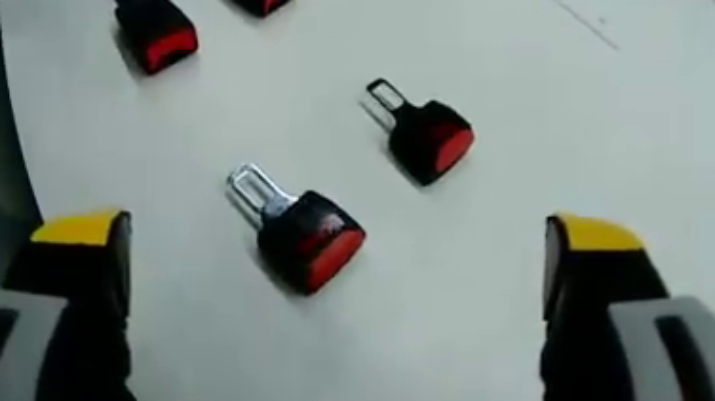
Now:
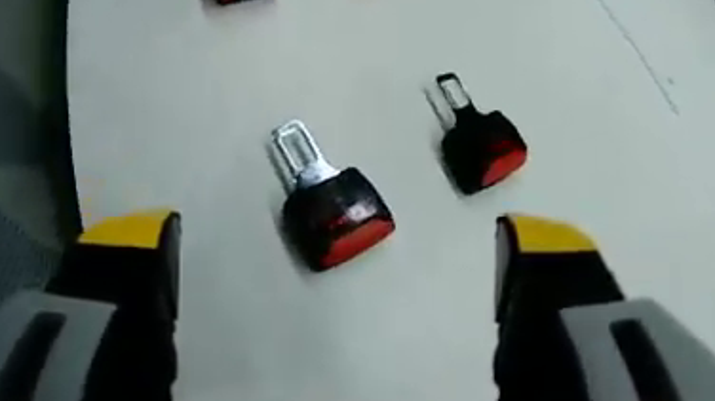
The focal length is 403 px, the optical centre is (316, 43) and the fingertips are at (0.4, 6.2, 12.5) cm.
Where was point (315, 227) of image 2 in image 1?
[292, 254]
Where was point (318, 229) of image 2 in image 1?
[295, 255]
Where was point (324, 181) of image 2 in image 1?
[286, 210]
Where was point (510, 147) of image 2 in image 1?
[454, 130]
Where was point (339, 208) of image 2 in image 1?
[308, 231]
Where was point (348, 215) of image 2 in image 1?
[319, 235]
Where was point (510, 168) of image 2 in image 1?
[461, 149]
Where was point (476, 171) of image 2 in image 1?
[428, 161]
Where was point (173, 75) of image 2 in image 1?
[123, 150]
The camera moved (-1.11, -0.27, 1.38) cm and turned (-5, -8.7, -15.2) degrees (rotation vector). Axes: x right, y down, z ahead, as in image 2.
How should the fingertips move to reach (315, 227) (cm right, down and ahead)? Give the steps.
Match in image 1: (292, 254)
Lens distortion: too large to triangulate
Estimated depth ≈ 19.2 cm
Right of the camera ≈ 0.0 cm
Down from the camera ≈ 9.5 cm
Offset = (right, down, depth) − fingertips = (0.0, 9.5, 19.2) − (0.4, 6.2, 12.5) = (-0.4, 3.3, 6.7) cm
Is that point where the fingertips would close? no
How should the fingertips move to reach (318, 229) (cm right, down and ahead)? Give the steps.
Match in image 1: (295, 255)
Lens distortion: too large to triangulate
Estimated depth ≈ 19.1 cm
Right of the camera ≈ 0.1 cm
Down from the camera ≈ 9.5 cm
Offset = (right, down, depth) − fingertips = (0.1, 9.5, 19.1) − (0.4, 6.2, 12.5) = (-0.3, 3.3, 6.6) cm
Is that point where the fingertips would close? no
